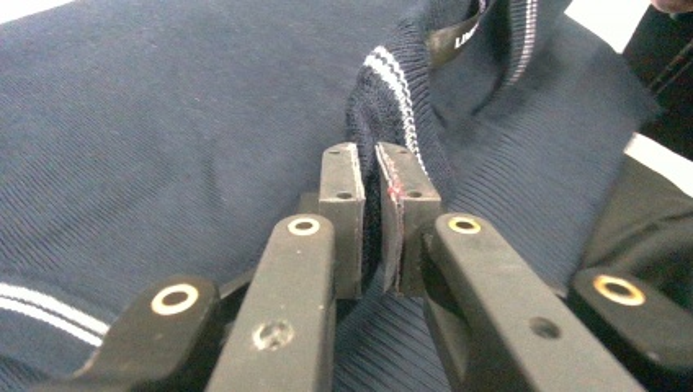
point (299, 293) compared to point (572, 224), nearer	point (299, 293)
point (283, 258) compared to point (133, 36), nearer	point (283, 258)
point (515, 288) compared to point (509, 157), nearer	point (515, 288)
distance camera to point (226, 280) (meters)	0.146
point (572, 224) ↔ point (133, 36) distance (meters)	0.278
